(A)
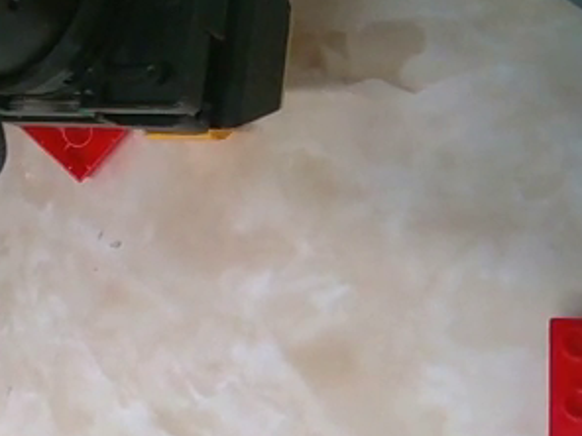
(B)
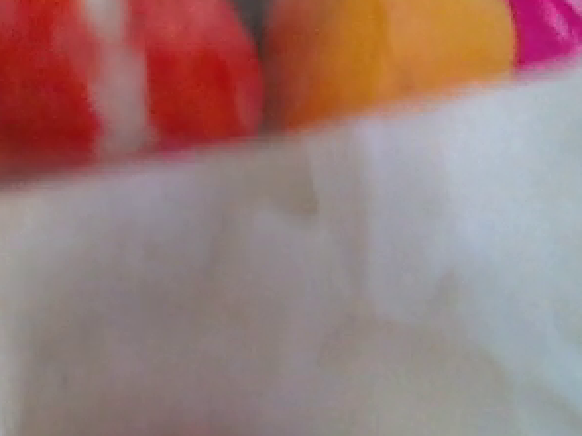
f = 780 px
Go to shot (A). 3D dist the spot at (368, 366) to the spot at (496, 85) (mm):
104
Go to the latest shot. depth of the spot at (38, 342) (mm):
94
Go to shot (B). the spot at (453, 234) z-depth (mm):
96
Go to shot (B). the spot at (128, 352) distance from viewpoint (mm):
95
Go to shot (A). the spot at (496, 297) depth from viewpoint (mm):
257
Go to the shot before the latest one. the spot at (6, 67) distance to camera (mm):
191
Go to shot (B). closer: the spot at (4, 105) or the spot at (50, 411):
spot at (4, 105)
